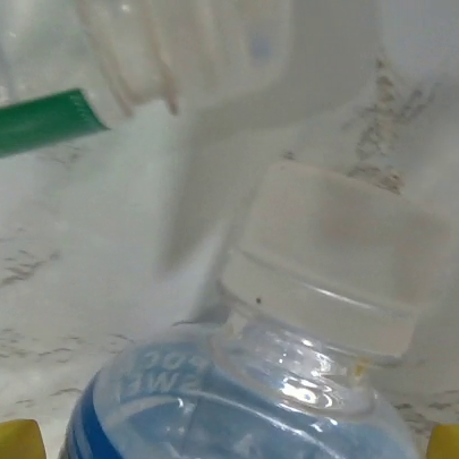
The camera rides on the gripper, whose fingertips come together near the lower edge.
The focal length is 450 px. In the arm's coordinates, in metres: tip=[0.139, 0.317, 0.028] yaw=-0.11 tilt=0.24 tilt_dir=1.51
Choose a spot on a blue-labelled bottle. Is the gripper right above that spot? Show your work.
Blue-labelled bottle: at (245, 453)
Where the gripper would land: (236, 447)
Offset right in the image ≈ 0.002 m
Offset up in the image ≈ 0.006 m
Image right, in the arm's axes = (cos(yaw), sin(yaw)) = (cos(-0.11), sin(-0.11)) = (0.994, -0.110)
Image up, in the arm's axes = (-sin(yaw), cos(yaw)) = (0.110, 0.994)
Move = offset right · image right + offset up · image up = 0.002 · (0.994, -0.110) + 0.006 · (0.110, 0.994) = (0.003, 0.006) m
Target = tip + move = (0.139, 0.317) + (0.003, 0.006) = (0.142, 0.323) m
Distance to move = √(0.003² + 0.006²) = 0.007 m
Lined up (within 0.02 m)? 0.007 < 0.02, so yes
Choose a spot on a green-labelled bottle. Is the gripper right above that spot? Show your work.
Green-labelled bottle: at (18, 124)
Where the gripper would land: (236, 447)
Offset right in the image ≈ -0.030 m
Offset up in the image ≈ 0.062 m
Image right, in the arm's axes = (cos(yaw), sin(yaw)) = (cos(-0.11), sin(-0.11)) = (0.994, -0.110)
Image up, in the arm's axes = (-sin(yaw), cos(yaw)) = (0.110, 0.994)
Move = offset right · image right + offset up · image up = -0.030 · (0.994, -0.110) + 0.062 · (0.110, 0.994) = (-0.023, 0.065) m
Target = tip + move = (0.139, 0.317) + (-0.023, 0.065) = (0.116, 0.382) m
Distance to move = √((-0.023)² + 0.065²) = 0.069 m
Lined up (within 0.02 m)? 0.069 ≥ 0.02, so no
